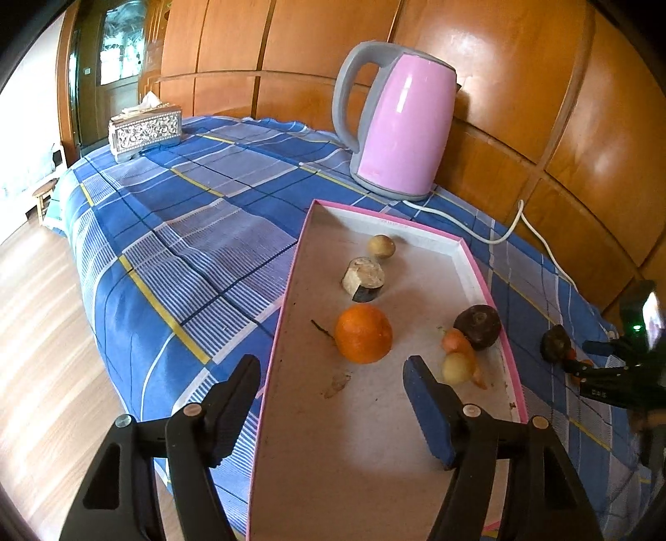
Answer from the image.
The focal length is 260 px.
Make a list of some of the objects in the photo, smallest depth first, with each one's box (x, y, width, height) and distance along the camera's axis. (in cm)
orange fruit: [334, 303, 59, 61]; 15.4 cm
eggplant piece: [453, 305, 49, 46]; 19.1 cm
eggplant piece: [341, 257, 44, 46]; 20.3 cm
pink electric kettle: [333, 41, 124, 160]; 28.6 cm

